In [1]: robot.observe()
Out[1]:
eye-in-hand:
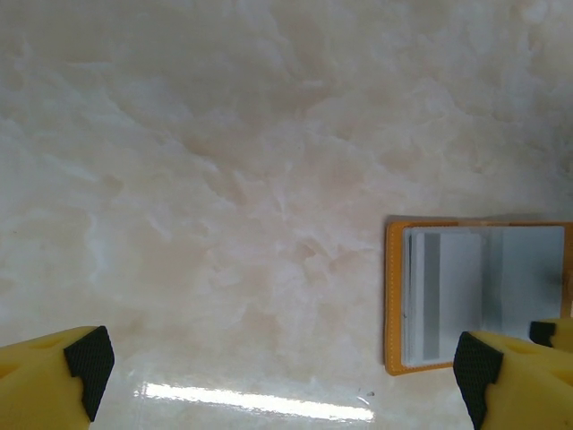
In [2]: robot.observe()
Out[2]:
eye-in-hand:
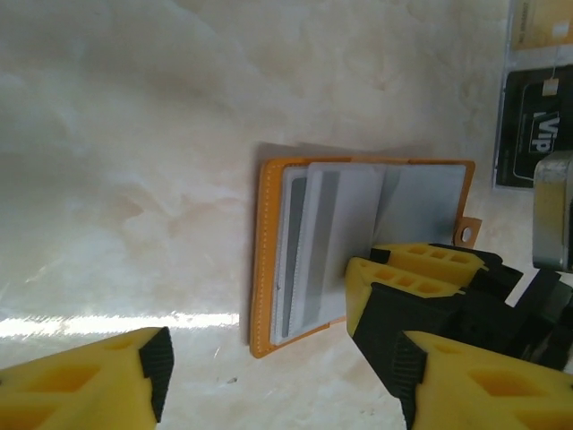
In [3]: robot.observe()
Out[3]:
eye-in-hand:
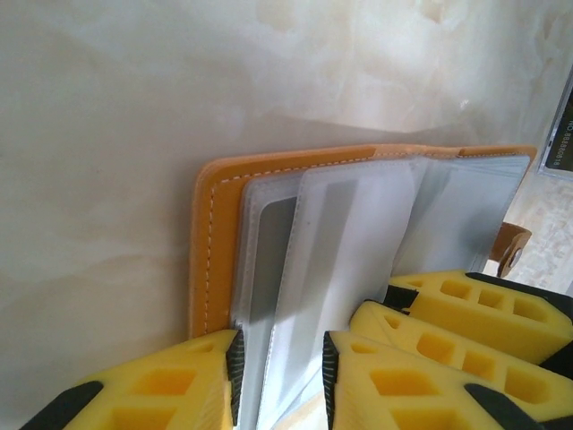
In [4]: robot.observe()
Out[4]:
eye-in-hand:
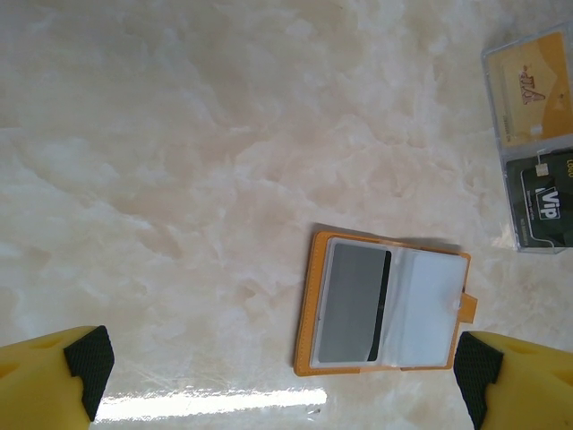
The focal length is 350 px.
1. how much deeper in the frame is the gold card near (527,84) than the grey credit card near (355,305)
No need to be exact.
About 0.05 meters.
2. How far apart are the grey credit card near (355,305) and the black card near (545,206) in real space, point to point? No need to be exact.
About 0.22 meters.
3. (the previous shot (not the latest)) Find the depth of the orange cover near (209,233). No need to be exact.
About 0.08 meters.
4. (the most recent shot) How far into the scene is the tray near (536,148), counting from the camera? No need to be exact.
About 0.32 meters.
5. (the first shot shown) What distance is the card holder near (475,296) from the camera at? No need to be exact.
About 0.25 meters.
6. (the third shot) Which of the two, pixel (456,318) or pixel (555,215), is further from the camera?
Pixel (555,215).
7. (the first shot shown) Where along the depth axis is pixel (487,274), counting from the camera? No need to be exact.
About 0.25 meters.
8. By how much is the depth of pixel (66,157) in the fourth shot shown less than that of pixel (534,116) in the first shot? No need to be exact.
0.08 meters.
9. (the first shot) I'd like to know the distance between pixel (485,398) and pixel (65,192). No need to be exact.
About 0.21 meters.
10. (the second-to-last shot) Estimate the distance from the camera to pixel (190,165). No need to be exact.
About 0.07 meters.
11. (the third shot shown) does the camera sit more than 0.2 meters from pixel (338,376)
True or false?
False.
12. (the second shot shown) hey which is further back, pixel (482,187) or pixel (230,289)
Pixel (482,187).
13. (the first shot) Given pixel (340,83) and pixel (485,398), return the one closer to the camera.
Pixel (485,398).
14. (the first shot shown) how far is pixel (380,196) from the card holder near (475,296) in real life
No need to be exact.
About 0.10 meters.
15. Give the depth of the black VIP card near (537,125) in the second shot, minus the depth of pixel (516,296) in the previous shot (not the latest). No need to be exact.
0.14 meters.
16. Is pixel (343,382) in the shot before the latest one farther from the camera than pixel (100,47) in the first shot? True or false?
False.
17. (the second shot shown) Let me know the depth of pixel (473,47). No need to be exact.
About 0.23 meters.
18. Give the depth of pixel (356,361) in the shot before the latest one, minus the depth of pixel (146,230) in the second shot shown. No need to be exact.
-0.07 meters.
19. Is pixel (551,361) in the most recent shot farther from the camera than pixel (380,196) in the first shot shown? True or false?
False.
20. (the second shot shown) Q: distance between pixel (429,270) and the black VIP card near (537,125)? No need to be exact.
About 0.17 meters.
